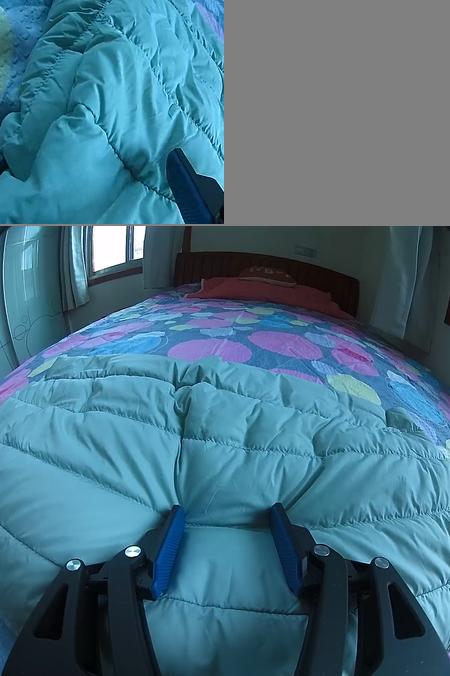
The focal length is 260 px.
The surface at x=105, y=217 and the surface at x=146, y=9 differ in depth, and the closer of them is the surface at x=105, y=217.
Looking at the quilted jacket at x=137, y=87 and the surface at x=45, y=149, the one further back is the quilted jacket at x=137, y=87.
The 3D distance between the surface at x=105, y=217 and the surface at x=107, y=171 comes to 0.018 meters.
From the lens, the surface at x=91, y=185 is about 0.092 meters away.
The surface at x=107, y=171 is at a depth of 0.098 meters.
